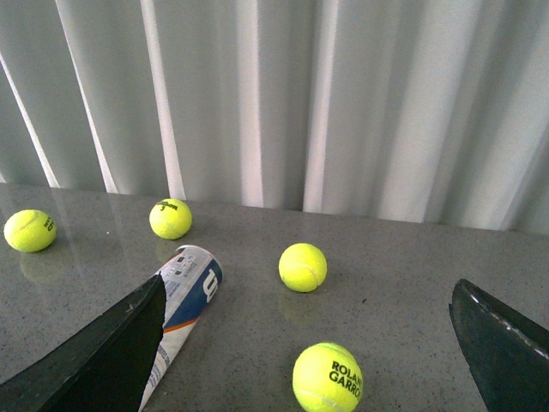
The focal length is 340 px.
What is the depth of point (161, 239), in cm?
58.8
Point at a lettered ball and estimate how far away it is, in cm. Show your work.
Location: (328, 378)
Opposite edges: (292, 377), (363, 377)
Size in pixels = 363 − 292 = 71 px
Physical size ≈ 6.6 cm
Depth = focal length × physical size ÷ size in pixels = 340 × 6.6 ÷ 71 = 31.6 cm
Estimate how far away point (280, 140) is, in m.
0.623
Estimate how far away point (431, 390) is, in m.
0.363
